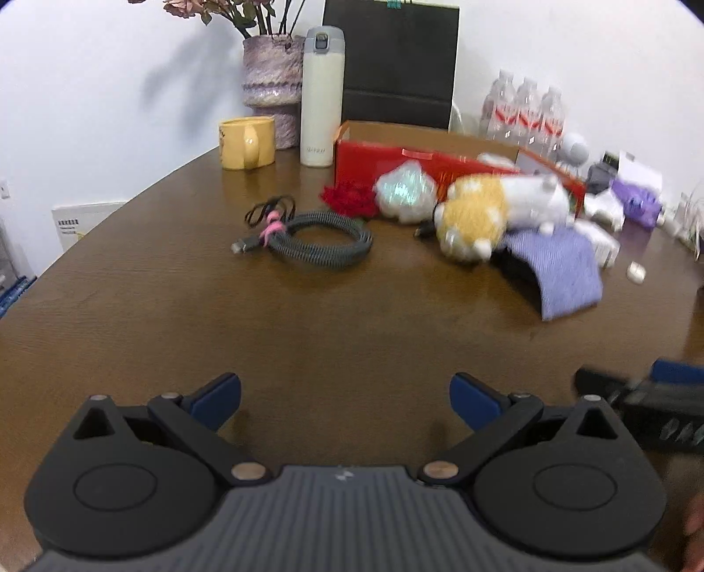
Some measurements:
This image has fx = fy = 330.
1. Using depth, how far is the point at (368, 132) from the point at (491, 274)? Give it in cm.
37.6 centimetres.
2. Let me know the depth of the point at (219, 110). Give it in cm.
64.3 centimetres.
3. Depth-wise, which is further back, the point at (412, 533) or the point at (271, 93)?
The point at (271, 93).
